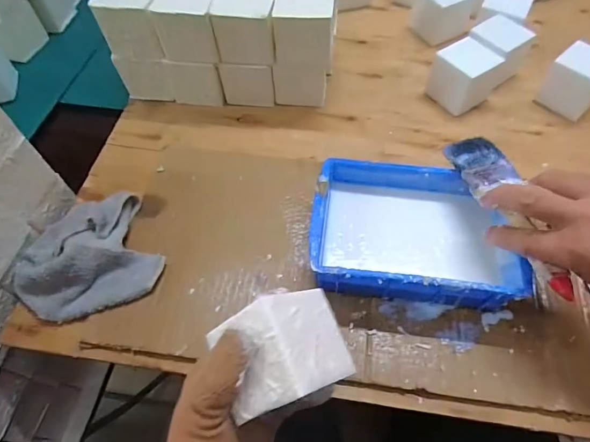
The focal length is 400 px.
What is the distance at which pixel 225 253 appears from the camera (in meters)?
0.44

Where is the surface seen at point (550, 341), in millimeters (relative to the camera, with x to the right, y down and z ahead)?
(245, 116, 374)

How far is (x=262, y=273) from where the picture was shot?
43.0 cm

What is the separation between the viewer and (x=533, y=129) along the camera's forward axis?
533 mm

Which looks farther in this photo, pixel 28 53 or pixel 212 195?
pixel 28 53

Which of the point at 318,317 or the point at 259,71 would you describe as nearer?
the point at 318,317

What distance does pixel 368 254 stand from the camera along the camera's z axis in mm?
405

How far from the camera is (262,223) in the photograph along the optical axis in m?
0.46

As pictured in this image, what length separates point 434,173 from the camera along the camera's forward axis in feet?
1.36

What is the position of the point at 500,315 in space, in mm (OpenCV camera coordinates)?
(206, 95, 392)

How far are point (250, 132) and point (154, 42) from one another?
0.16m

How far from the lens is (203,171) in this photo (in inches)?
19.98

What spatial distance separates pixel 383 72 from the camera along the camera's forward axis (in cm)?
59.4

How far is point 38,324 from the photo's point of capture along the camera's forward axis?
41.8cm

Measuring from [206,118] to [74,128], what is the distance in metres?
0.22

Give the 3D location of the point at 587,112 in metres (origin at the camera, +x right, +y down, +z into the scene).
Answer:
(0.407, -0.151, 0.539)

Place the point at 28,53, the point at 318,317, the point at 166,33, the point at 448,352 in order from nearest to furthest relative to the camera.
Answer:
the point at 318,317 < the point at 448,352 < the point at 166,33 < the point at 28,53

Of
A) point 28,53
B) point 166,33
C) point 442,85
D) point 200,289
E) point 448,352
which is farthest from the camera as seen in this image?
point 28,53

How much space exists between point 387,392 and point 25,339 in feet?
1.20

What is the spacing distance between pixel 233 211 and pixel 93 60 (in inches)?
16.84

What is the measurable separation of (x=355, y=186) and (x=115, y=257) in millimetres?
267

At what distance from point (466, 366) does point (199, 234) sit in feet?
1.01
